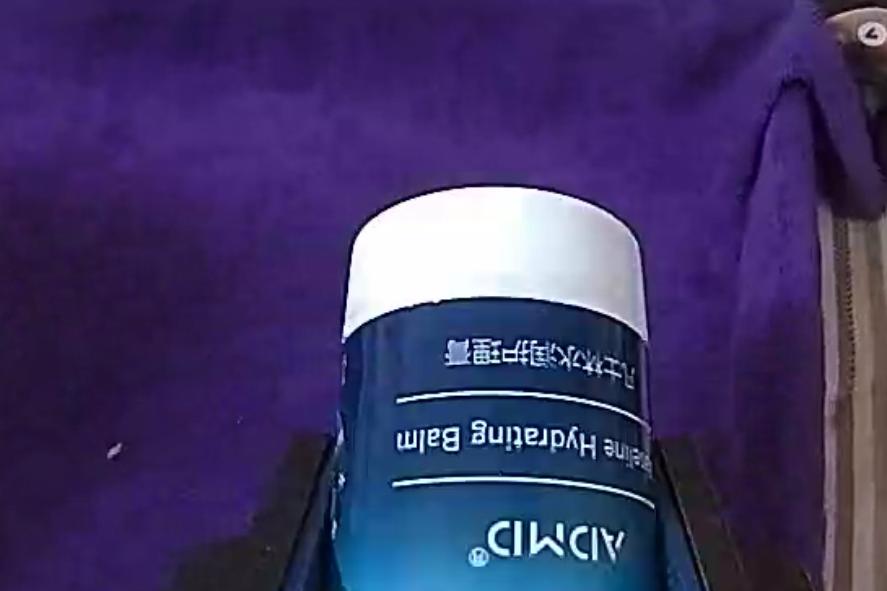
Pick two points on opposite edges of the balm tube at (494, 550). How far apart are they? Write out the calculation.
Real span ≈ 3.2 cm
Endpoints: (331, 549), (656, 552)
Span in the image = √((656 - 331)² + (552 - 549)²) = 325 px
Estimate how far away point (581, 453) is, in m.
0.10
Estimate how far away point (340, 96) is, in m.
0.26
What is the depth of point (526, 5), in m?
0.24
